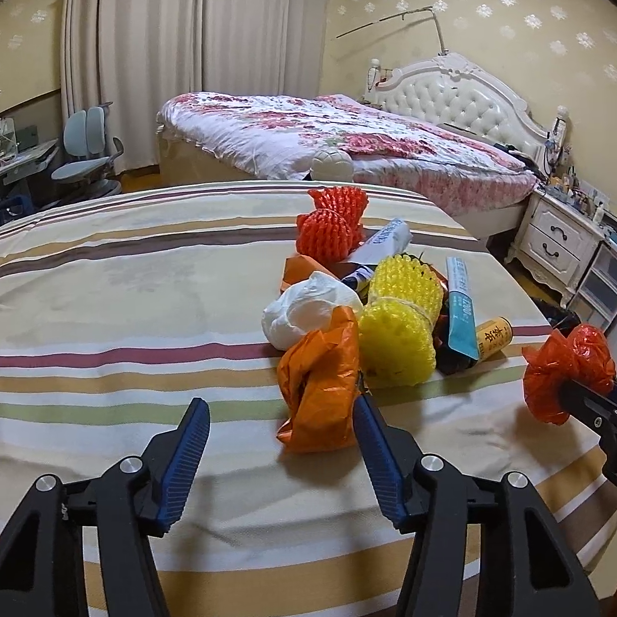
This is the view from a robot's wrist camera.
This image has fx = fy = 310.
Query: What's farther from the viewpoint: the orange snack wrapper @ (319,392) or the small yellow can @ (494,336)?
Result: the small yellow can
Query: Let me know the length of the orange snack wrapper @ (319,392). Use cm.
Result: 5.4 cm
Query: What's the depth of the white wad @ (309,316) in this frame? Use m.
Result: 0.159 m
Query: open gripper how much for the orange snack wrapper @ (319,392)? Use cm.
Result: 3.6 cm
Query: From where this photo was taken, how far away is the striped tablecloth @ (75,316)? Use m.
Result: 0.197 m
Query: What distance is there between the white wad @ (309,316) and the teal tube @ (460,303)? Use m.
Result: 0.104 m
